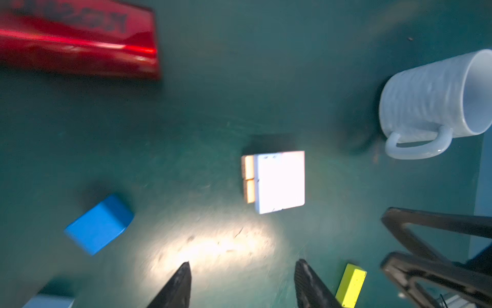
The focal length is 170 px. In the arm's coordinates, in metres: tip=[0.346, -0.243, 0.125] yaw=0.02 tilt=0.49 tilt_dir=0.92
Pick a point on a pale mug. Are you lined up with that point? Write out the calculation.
Pale mug: at (431, 99)
Where the gripper would land: (210, 206)
Offset right in the image ~ 0.259 m
Offset up in the image ~ 0.119 m
Image right, in the arm's axes = (cos(yaw), sin(yaw)) = (cos(0.02), sin(0.02)) = (1.000, 0.020)
Image up, in the arm's axes = (-sin(yaw), cos(yaw)) = (-0.020, 1.000)
Move = offset right * image right + offset up * image up = 0.259 * (1.000, 0.020) + 0.119 * (-0.020, 1.000) = (0.257, 0.124) m
New position = tip + move = (0.346, -0.243) + (0.257, 0.124) = (0.603, -0.119) m
Distance to move = sqrt(0.257**2 + 0.124**2) = 0.285 m
Lined up (within 0.02 m)? 0.285 >= 0.02, so no
